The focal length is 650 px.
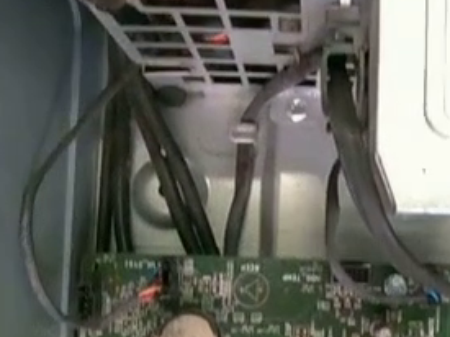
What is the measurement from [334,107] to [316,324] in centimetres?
8.9

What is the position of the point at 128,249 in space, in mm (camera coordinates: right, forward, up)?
(-35, 243, -30)

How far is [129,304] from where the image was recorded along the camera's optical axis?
212 millimetres

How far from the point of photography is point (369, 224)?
159 mm

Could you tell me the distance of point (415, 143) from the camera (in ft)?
0.47

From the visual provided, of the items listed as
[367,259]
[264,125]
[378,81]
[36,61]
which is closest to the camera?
[378,81]

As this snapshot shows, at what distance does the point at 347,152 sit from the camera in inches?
6.17

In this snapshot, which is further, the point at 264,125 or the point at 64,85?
the point at 264,125

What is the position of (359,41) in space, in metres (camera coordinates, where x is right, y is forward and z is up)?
(0.035, 0.170, 0.032)

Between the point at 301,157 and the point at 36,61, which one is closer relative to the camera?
the point at 36,61

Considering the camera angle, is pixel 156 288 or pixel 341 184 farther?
pixel 341 184

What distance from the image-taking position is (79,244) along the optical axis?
0.768ft

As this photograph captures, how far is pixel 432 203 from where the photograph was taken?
0.14 m

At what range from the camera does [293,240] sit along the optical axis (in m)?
0.24

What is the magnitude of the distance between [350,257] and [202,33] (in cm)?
9.3

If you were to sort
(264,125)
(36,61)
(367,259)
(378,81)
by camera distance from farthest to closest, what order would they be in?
(264,125), (367,259), (36,61), (378,81)

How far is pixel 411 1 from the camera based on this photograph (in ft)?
0.49

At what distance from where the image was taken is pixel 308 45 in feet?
0.65

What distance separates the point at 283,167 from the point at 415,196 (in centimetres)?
10.4

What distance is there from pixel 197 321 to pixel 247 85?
0.09 metres

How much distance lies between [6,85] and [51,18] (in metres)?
0.04

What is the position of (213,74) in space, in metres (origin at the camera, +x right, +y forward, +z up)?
(-0.003, 0.232, 0.032)

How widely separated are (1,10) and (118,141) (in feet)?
0.25
